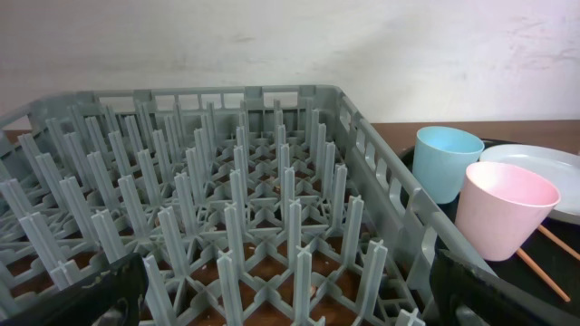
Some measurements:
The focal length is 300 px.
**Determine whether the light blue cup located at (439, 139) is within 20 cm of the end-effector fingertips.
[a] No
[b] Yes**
[a] No

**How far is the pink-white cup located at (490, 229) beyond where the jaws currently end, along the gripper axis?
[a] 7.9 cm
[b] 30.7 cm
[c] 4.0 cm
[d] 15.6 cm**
[d] 15.6 cm

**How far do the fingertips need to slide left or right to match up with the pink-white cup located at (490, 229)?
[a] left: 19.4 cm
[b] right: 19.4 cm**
[b] right: 19.4 cm

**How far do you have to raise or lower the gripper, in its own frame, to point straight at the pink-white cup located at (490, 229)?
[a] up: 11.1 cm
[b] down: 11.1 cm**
[b] down: 11.1 cm

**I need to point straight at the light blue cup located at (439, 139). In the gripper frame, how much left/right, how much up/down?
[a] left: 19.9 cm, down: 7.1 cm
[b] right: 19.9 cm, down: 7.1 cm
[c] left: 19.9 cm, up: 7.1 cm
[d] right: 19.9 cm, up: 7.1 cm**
[b] right: 19.9 cm, down: 7.1 cm

